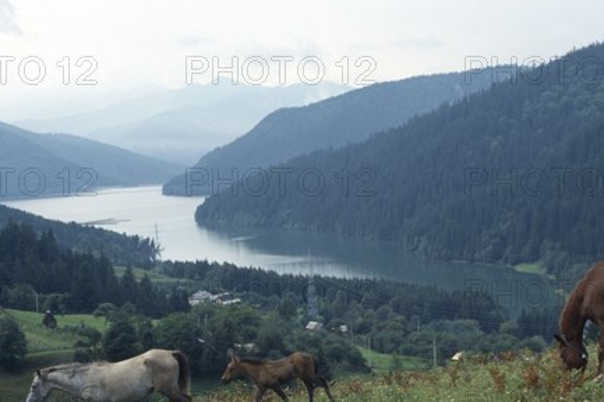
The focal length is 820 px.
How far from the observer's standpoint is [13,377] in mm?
68542

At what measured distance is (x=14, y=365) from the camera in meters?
69.8

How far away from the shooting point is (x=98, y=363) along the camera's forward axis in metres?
19.0

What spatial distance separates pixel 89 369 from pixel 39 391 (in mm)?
1440

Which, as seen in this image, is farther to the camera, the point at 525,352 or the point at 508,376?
the point at 525,352

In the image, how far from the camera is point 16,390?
6619 centimetres

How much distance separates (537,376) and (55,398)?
141 ft

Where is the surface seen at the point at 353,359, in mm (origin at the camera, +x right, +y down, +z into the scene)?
(4916, 15074, 78015)

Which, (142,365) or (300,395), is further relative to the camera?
(300,395)

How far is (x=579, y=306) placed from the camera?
1591 centimetres

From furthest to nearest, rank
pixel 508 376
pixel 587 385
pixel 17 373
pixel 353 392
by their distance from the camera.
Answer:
pixel 17 373 > pixel 353 392 > pixel 508 376 > pixel 587 385

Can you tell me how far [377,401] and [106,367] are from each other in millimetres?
6228

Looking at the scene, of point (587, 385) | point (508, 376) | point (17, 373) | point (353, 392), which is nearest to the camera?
point (587, 385)

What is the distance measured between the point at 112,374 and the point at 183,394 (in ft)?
5.48

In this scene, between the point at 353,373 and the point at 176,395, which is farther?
the point at 353,373

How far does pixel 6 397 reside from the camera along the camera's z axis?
210ft

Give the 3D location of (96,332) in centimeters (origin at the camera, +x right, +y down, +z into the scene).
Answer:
(-1988, 1280, 8018)

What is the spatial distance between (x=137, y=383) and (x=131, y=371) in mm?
284

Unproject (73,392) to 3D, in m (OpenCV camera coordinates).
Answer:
(-5.23, 4.39, 18.90)

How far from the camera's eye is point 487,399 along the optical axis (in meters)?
15.3

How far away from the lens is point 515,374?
17870mm

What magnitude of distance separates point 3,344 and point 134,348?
10750 millimetres

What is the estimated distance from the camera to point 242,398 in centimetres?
2135
